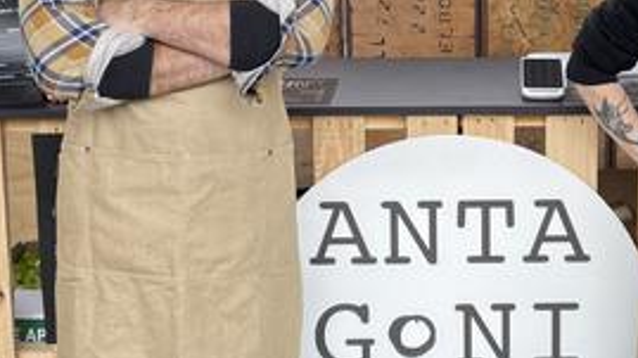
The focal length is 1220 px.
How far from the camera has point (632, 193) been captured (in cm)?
370

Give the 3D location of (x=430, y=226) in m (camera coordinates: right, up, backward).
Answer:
(0.22, -0.09, -2.39)

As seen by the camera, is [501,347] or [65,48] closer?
[65,48]

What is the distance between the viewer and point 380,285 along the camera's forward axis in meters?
2.42

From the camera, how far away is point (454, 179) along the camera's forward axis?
2361 mm

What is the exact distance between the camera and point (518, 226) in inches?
93.6

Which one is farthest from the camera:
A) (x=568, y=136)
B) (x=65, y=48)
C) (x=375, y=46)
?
(x=375, y=46)

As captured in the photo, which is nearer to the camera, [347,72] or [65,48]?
[65,48]

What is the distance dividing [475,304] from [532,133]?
1.44 metres

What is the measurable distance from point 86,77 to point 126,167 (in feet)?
0.56

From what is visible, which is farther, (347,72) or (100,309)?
(347,72)

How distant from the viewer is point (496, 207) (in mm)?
2372

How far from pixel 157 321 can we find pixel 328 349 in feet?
1.57

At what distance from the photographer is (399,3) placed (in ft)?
13.9

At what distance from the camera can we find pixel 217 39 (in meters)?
1.93

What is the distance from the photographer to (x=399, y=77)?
8.70 feet

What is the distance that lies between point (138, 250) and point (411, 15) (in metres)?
2.36

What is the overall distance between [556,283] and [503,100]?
14.8 inches

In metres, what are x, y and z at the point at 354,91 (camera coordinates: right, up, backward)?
(0.07, 0.18, -2.50)

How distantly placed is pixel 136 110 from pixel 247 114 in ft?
0.58

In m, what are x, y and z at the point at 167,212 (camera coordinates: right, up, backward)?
(-0.24, -0.05, -2.04)

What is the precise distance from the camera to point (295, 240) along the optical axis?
7.14 ft

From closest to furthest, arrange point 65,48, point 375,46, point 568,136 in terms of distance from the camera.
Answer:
point 65,48 → point 568,136 → point 375,46
